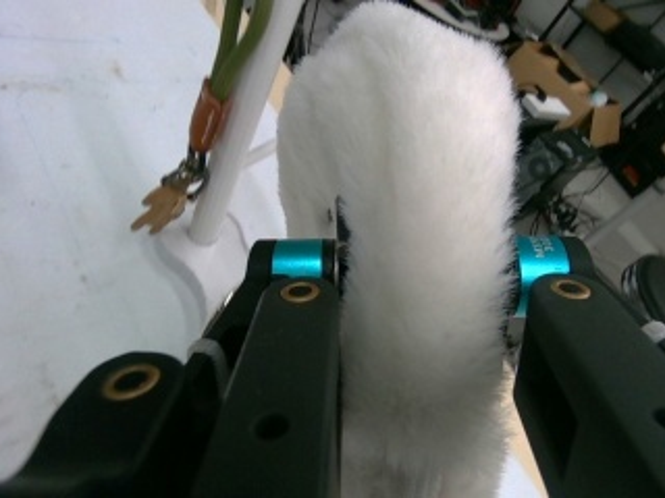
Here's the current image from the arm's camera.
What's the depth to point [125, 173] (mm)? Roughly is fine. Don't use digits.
Three hundred forty-two millimetres.
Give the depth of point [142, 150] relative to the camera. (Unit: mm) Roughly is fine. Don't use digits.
Three hundred sixty-two millimetres.
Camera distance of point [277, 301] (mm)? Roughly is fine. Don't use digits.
Seventy-seven millimetres.
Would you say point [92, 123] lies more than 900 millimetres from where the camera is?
No.
